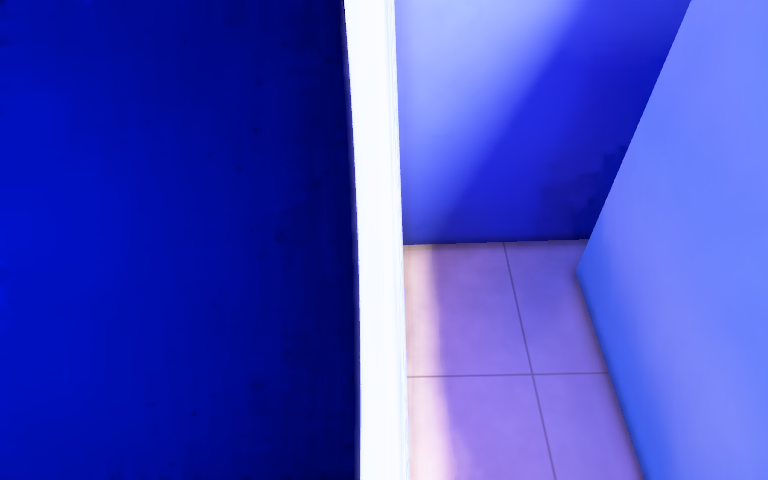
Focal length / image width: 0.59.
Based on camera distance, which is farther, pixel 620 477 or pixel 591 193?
pixel 591 193

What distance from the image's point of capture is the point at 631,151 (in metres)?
0.801

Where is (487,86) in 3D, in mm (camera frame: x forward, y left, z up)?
(835, -186, 276)

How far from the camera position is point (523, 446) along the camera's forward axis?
84.0 centimetres

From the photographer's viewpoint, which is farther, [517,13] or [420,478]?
[420,478]

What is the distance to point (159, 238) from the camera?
0.513 feet

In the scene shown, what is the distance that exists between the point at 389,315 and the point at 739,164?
652 millimetres

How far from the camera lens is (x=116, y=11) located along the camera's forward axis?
0.447ft

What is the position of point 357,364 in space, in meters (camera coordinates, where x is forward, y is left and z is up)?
(0.762, 0.043, -0.204)

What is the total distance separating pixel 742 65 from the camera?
536mm

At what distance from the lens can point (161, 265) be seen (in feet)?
0.515

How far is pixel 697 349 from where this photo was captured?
637 mm

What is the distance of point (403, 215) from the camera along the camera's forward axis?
1087 millimetres

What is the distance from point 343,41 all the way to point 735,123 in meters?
0.533

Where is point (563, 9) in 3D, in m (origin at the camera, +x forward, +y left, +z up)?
(0.733, -0.284, 0.364)

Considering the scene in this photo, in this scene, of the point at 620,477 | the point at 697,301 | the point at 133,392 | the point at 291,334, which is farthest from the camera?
the point at 620,477

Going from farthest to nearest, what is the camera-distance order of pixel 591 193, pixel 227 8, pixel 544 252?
pixel 544 252, pixel 591 193, pixel 227 8

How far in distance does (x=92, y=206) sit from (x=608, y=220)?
93.0 centimetres

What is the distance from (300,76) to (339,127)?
243 mm

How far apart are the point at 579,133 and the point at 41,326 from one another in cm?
95.7

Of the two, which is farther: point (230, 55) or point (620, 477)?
point (620, 477)

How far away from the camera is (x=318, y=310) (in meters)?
0.437

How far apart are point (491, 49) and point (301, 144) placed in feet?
1.732
